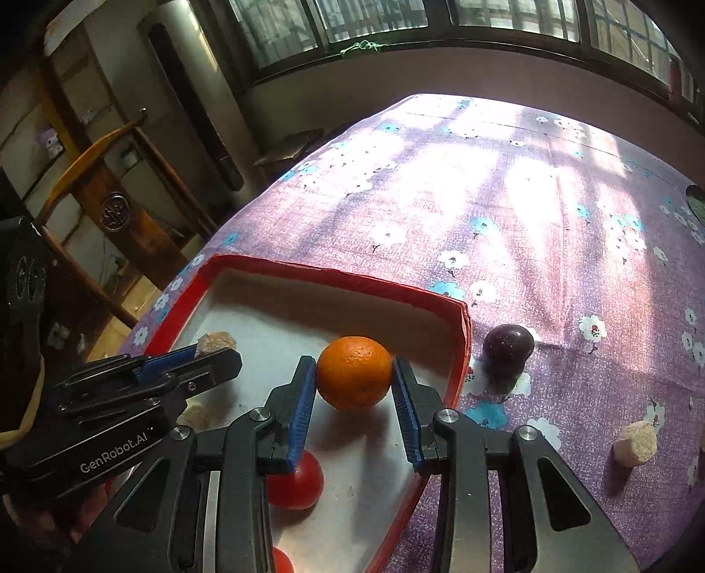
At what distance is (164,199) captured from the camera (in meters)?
1.415

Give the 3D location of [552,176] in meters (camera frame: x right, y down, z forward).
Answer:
(0.212, -0.124, 0.206)

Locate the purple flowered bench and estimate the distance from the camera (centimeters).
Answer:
(551, 221), 17.4 centimeters

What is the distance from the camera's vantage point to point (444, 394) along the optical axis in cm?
12.3

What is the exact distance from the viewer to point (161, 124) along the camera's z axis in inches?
44.27

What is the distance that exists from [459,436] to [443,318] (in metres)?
0.075

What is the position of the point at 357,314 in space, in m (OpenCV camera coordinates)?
(0.004, 0.012, 0.163)

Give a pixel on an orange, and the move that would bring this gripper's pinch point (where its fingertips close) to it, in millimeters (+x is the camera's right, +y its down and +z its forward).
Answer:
[355, 371], offset (1, -4, -19)

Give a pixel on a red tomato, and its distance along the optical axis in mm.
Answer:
(300, 483), 95 mm

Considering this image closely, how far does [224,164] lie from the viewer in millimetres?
1437

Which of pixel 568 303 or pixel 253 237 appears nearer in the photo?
pixel 568 303

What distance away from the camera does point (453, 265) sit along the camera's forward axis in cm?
17.6

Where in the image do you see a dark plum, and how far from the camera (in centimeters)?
(507,348), 11.4 centimeters

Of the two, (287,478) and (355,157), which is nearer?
(287,478)

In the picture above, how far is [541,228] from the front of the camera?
17.2 cm

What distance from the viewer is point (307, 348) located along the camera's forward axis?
164 millimetres

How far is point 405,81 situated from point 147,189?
162.2 centimetres

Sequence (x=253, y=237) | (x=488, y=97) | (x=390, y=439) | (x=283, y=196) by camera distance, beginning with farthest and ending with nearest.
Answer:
(x=488, y=97) > (x=283, y=196) > (x=253, y=237) > (x=390, y=439)

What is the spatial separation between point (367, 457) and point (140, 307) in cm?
164.6

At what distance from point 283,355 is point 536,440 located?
0.146m

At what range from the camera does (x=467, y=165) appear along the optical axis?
0.245 metres
